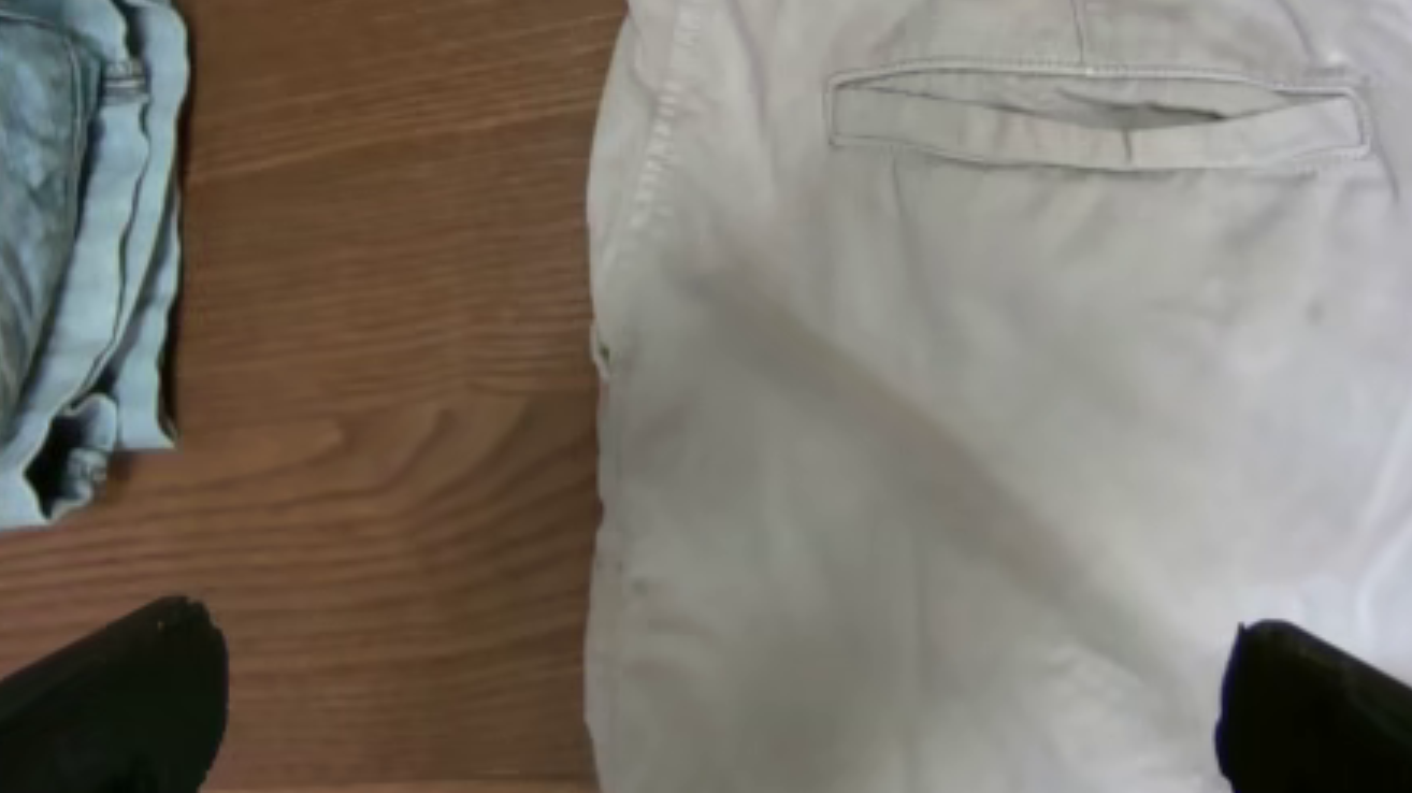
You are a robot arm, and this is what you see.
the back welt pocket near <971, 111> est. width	3 centimeters
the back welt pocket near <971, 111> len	16 centimeters
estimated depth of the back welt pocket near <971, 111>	32 centimeters
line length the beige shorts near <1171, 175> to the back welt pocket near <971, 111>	6 centimeters
